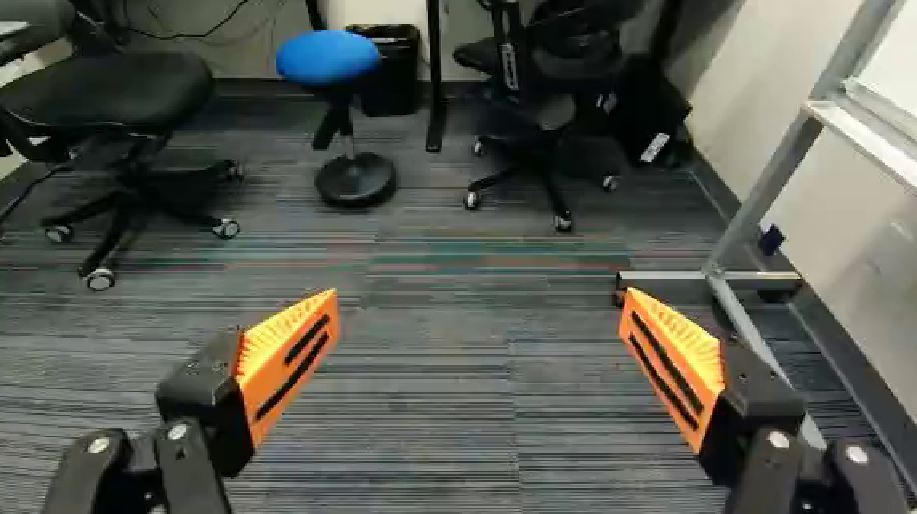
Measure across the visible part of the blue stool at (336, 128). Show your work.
True size ≈ 61.3 cm
Endpoints: (323, 30), (348, 208)
Size in pixels = √((348 - 323)² + (208 - 30)²) = 180 px
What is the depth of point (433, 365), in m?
1.024
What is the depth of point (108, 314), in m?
1.124
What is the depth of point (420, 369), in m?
1.017
